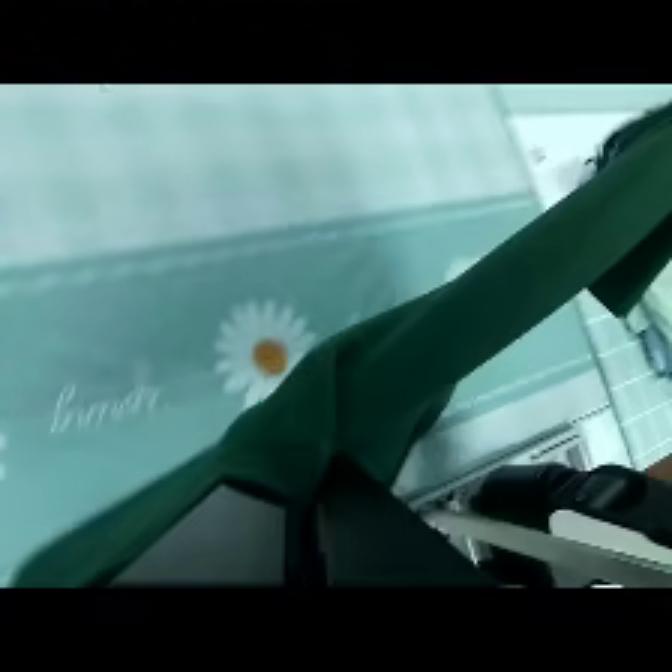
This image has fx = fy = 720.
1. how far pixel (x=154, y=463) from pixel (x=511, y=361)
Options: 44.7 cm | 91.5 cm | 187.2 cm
44.7 cm
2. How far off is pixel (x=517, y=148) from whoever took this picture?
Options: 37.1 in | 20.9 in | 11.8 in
37.1 in
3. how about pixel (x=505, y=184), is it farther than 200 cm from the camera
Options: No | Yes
No
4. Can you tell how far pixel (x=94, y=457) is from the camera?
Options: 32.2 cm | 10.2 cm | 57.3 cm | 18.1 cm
57.3 cm
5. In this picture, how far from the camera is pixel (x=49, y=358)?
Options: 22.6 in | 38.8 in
22.6 in
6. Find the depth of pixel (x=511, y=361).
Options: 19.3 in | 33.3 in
33.3 in
